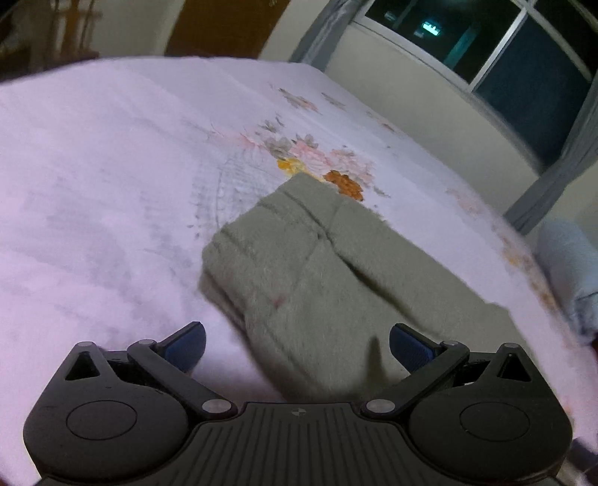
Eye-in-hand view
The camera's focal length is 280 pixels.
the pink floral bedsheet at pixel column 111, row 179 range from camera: 15.8 cm
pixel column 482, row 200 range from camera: 97.6 cm
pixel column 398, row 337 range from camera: 12.9 cm
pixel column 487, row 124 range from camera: 125.4 cm
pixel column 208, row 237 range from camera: 17.3 cm
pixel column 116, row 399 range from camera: 5.4 cm
